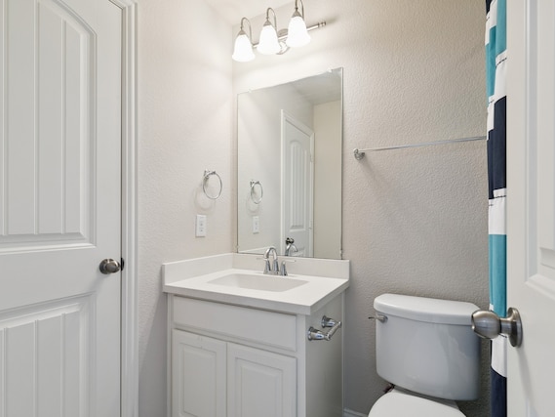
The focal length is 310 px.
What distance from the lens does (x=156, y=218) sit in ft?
4.91

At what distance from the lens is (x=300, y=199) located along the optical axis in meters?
1.83

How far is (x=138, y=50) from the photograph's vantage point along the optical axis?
1.40 metres

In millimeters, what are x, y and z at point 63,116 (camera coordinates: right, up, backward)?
(-780, 335, -1137)

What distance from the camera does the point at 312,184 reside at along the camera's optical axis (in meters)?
1.79

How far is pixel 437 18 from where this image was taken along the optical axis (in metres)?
1.49

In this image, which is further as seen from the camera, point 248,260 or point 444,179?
point 248,260

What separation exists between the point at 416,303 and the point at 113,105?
5.12 ft

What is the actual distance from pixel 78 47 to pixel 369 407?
2.09 meters

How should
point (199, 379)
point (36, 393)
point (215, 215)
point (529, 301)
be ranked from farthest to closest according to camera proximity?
point (215, 215)
point (199, 379)
point (36, 393)
point (529, 301)

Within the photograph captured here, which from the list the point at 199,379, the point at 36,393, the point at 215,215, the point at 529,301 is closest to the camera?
the point at 529,301

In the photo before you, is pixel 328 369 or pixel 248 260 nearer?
pixel 328 369

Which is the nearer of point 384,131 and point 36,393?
point 36,393

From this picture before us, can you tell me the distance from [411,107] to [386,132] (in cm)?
16

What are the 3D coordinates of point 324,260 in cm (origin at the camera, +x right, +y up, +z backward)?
(26, -29, -173)

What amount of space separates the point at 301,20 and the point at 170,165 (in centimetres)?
104

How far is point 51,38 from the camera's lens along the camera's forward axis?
1.10 meters

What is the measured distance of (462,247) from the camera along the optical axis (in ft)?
4.68

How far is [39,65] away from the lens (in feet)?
3.51

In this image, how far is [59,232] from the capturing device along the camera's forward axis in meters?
1.12

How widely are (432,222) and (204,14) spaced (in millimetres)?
1706

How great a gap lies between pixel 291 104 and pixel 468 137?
0.96 m

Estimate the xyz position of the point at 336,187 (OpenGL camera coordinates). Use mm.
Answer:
(330, 118, -1714)
